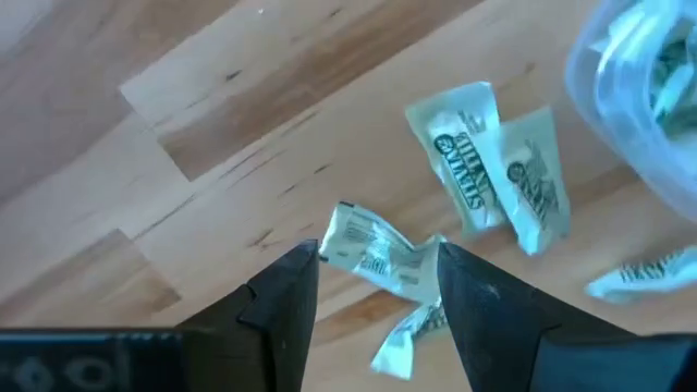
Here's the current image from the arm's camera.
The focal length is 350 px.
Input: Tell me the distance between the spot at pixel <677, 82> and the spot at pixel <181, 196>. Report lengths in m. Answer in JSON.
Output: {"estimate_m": 0.199}
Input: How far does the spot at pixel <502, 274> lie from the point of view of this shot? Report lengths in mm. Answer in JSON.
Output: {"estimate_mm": 84}
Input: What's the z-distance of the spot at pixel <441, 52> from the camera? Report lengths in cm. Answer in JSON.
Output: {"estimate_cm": 13.4}
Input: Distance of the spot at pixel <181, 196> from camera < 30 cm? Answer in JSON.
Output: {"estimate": true}
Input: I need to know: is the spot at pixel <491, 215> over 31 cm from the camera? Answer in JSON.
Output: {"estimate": false}
